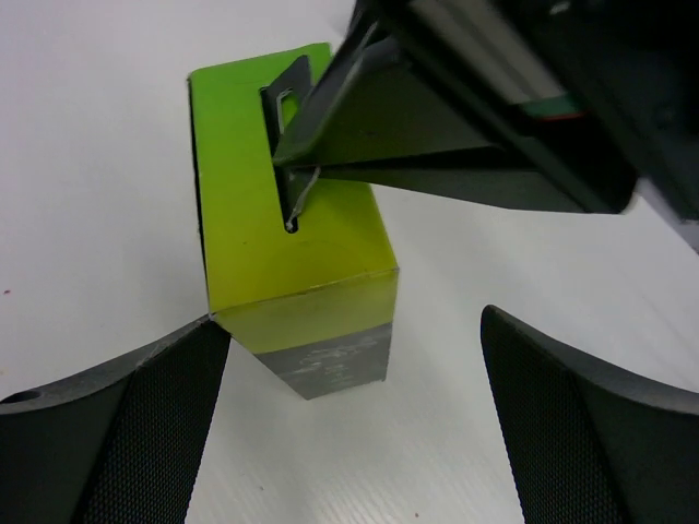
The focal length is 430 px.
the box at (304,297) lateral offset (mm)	left 13
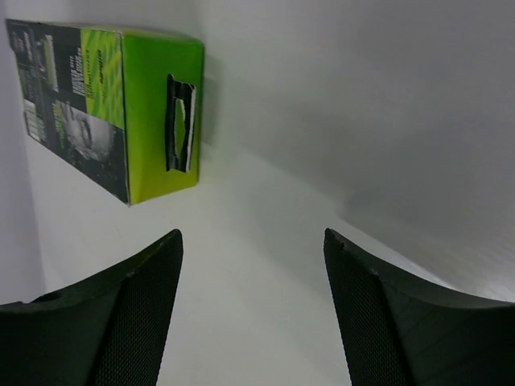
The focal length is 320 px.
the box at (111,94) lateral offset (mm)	left 77
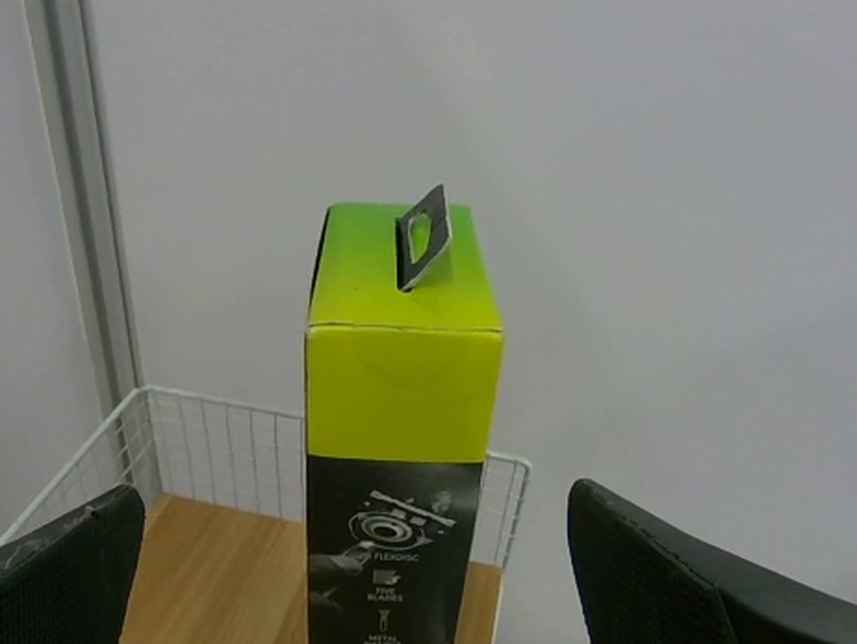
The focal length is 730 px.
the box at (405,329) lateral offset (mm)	right 15
